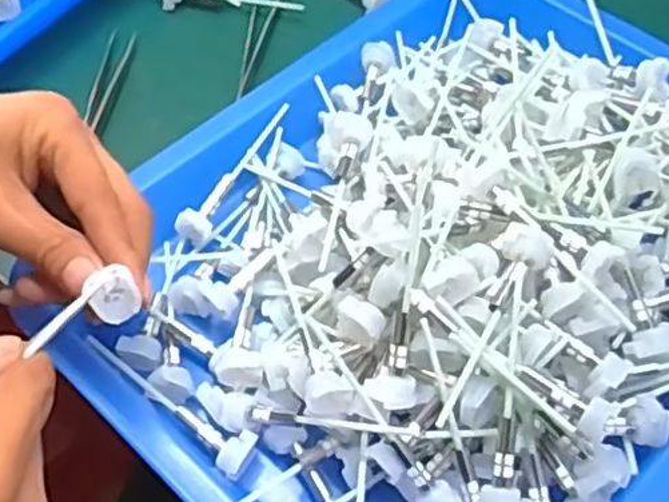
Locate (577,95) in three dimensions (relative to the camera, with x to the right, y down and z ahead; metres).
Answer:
(0.105, -0.066, 0.369)

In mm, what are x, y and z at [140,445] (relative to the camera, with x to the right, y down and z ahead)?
(-71, 72, 299)

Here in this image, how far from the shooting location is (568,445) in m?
0.291

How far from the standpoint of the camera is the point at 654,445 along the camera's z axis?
308 mm

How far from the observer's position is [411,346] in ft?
0.991

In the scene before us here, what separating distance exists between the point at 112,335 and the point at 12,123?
9.7 centimetres

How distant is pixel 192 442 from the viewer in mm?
321

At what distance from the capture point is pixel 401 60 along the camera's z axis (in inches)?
17.33

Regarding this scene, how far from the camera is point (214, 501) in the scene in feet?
0.944

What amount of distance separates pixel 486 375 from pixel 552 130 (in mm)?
124

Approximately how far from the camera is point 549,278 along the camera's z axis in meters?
0.317

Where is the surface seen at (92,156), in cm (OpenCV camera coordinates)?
(-8.7, -3.3, 30.3)

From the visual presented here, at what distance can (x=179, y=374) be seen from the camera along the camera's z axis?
340 millimetres

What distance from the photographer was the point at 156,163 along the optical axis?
394 millimetres

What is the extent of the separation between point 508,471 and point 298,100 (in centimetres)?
22.6

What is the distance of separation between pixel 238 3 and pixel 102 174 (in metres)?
0.238

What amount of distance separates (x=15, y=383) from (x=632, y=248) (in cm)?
23.0
